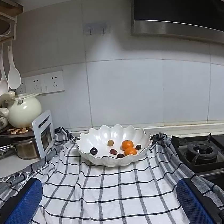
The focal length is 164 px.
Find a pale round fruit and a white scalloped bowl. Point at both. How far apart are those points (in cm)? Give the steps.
Pale round fruit: pixel (110, 142), depth ~ 68.0 cm
White scalloped bowl: pixel (138, 138), depth ~ 67.9 cm
Gap in the image plane ~ 11.6 cm
Depth gap = 68.0 - 67.9 = 0.1 cm
Total distance = sqrt(gap in the image plane**2 + depth gap**2) = sqrt(11.6**2 + 0.1**2) = 11.6 cm
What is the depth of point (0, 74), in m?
0.577
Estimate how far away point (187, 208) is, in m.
0.092
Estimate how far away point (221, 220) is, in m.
0.060
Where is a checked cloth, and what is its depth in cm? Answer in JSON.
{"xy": [108, 199], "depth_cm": 41.2}
